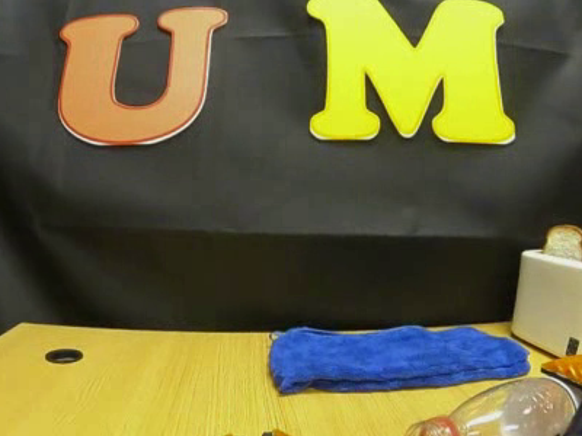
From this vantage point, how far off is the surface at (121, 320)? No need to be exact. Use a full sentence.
Along the camera's viewing axis, the surface at (121, 320) is 68 centimeters out.
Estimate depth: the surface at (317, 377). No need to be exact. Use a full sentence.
The camera is separated from the surface at (317, 377) by 47 centimeters.
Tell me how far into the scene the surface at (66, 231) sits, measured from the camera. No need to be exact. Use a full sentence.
Judging by eye, the surface at (66, 231) is 66 centimeters from the camera.
